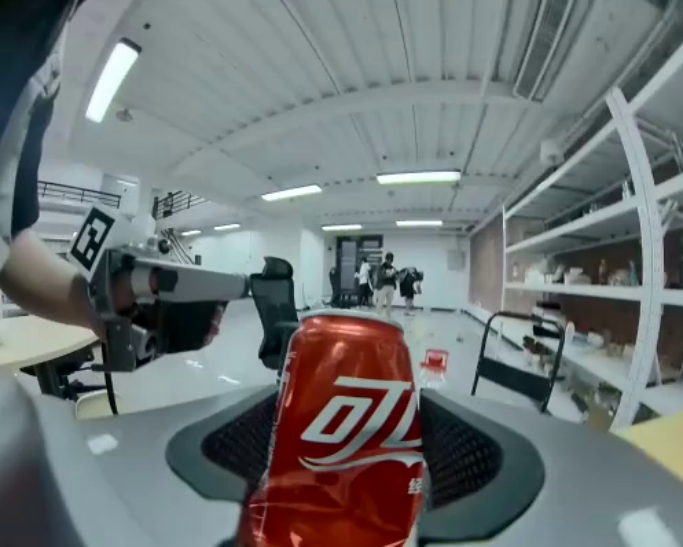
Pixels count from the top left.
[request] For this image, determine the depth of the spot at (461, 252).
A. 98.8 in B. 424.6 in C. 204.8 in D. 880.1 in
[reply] C.
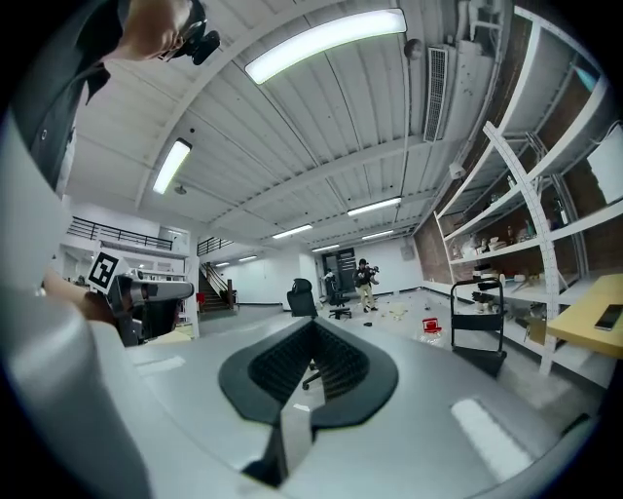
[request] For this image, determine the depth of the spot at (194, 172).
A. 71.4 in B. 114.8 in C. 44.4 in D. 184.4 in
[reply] A.
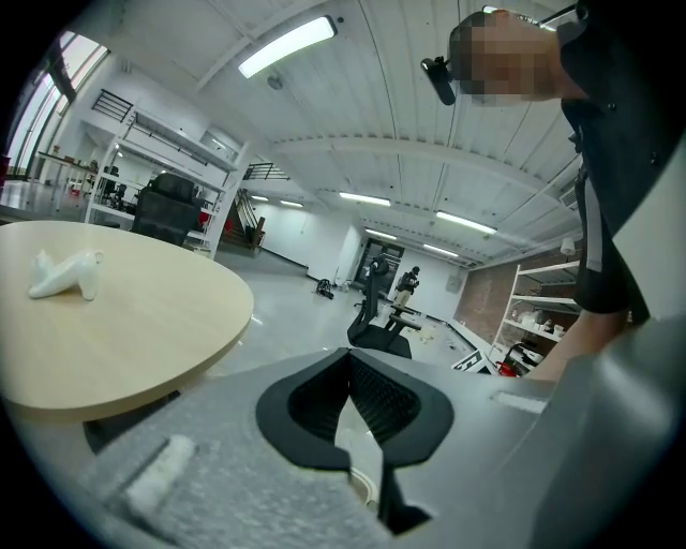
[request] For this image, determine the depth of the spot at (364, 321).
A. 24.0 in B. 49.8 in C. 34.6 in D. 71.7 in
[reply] B.
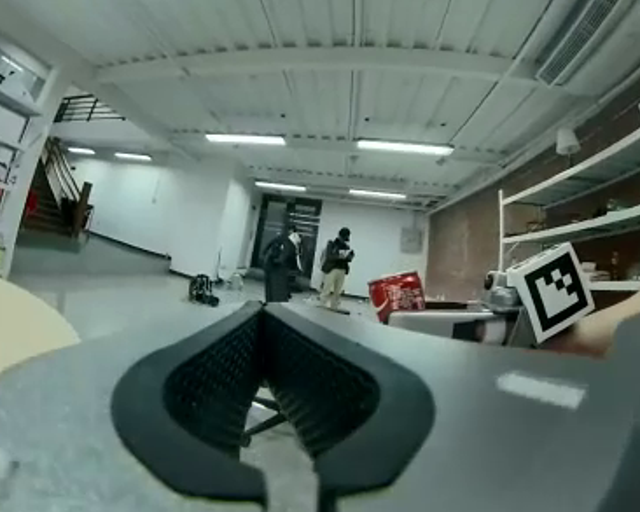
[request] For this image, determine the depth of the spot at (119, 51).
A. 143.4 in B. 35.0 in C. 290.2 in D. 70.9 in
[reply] D.
